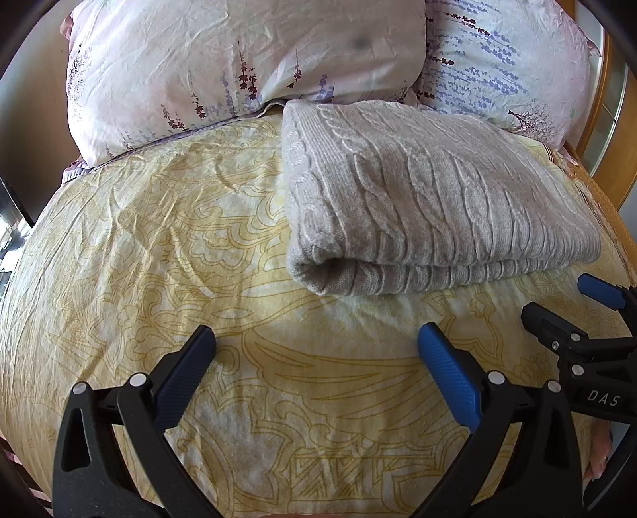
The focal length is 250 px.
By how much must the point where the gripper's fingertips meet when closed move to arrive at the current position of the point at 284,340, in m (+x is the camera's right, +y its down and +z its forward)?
(-0.015, 0.002, -0.023)

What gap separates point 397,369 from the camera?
3.87 inches

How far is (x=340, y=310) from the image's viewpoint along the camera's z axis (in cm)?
11.6

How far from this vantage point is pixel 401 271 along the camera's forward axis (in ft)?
0.36

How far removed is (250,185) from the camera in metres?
0.18

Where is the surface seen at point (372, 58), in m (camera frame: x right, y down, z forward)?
(0.063, -0.234, 0.207)

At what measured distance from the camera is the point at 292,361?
0.10 m

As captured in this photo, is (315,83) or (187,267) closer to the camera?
(187,267)

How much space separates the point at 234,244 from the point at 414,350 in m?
0.12

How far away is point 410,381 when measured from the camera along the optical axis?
95mm

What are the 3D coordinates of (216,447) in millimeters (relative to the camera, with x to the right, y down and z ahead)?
(-44, 81, 76)

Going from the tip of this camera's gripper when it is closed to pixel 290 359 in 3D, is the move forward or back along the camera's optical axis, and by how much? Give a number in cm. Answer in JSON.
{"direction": "back", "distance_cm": 2.8}

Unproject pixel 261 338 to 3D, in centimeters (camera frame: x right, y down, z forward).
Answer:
(-2.6, 3.7, 10.9)

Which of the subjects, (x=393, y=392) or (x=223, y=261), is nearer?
(x=393, y=392)

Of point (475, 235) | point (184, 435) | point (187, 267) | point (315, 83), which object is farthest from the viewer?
point (315, 83)

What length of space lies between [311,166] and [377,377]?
98 mm

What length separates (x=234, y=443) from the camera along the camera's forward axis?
0.258 ft

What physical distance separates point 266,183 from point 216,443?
173 millimetres

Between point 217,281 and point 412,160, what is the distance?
0.12 m

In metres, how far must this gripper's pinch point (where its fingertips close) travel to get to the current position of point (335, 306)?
0.02

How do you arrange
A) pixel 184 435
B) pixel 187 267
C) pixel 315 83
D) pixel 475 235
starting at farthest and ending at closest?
pixel 315 83
pixel 187 267
pixel 475 235
pixel 184 435

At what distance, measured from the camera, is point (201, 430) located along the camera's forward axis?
80 millimetres

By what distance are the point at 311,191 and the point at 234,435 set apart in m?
0.11

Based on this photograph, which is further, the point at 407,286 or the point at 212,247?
the point at 212,247

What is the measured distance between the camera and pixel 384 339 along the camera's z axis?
10.7 centimetres

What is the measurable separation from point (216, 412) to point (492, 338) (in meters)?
0.14

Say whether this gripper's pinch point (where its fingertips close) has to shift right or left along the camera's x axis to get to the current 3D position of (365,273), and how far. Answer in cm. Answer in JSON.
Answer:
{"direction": "right", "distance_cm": 2.2}
